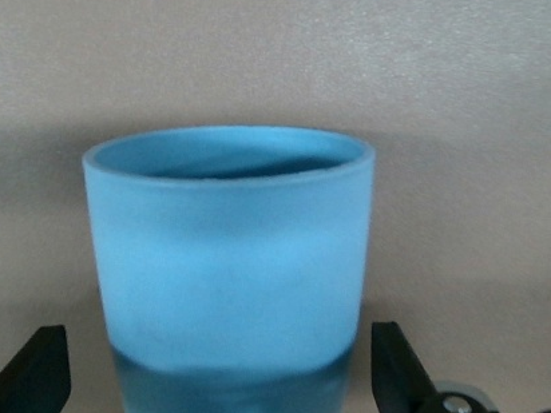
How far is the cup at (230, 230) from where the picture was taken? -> Seen from the camera, the cup lies at a depth of 11.8 cm.
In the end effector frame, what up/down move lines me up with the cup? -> According to the wrist camera, the cup sits relative to the claw's center line at 4.7 cm up.
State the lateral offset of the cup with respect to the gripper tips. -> In the left-right direction, the cup is displaced from the claw by 0.5 cm right.
